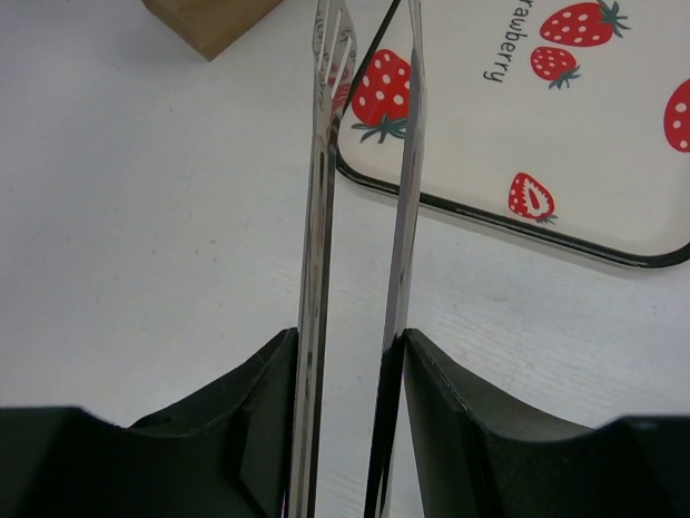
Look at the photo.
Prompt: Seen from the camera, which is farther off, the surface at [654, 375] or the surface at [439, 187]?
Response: the surface at [439, 187]

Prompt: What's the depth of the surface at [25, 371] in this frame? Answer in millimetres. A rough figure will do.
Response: around 337 millimeters

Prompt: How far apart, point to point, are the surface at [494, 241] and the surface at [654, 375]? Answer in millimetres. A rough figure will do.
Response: around 125 millimeters

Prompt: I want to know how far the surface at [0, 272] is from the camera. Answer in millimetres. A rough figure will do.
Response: around 375 millimeters

